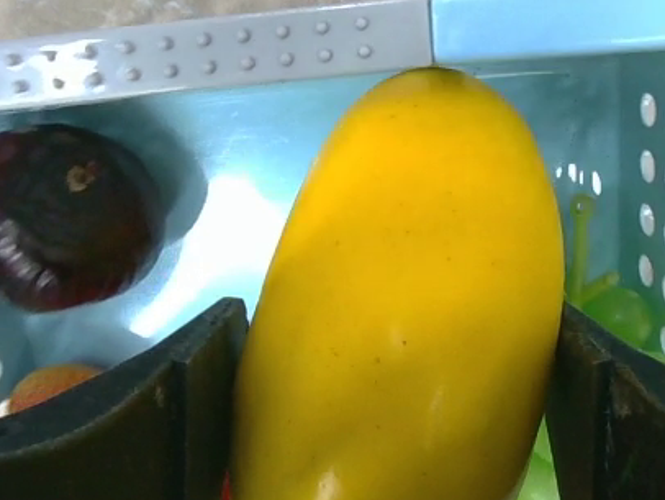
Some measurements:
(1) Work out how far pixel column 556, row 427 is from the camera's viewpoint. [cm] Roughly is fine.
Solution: 13 centimeters.
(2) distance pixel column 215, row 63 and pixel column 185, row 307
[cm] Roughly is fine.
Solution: Close to 12 centimeters.
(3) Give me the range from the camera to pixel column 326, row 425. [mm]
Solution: 102 millimeters, roughly.
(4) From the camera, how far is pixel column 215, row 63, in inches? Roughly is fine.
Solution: Depth: 4 inches.
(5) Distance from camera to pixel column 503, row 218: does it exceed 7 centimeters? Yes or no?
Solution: yes
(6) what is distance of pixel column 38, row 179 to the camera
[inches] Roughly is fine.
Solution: It's roughly 6 inches from the lens.
